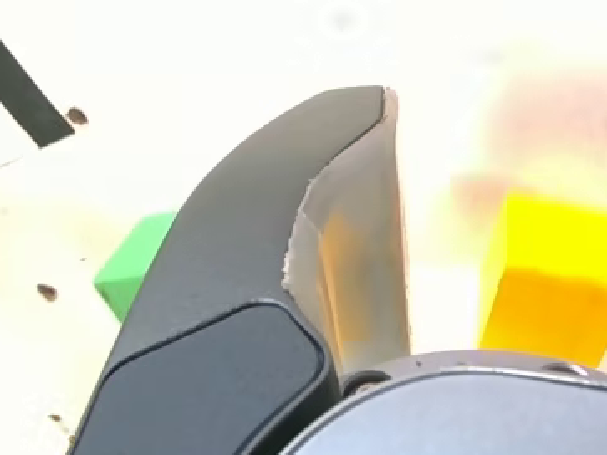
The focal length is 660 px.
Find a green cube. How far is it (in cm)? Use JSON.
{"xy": [132, 266], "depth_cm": 23.0}
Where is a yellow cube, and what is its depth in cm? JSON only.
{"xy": [555, 276], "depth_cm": 19.8}
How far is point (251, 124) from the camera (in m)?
0.231
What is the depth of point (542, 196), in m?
0.227
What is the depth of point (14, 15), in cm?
22.3
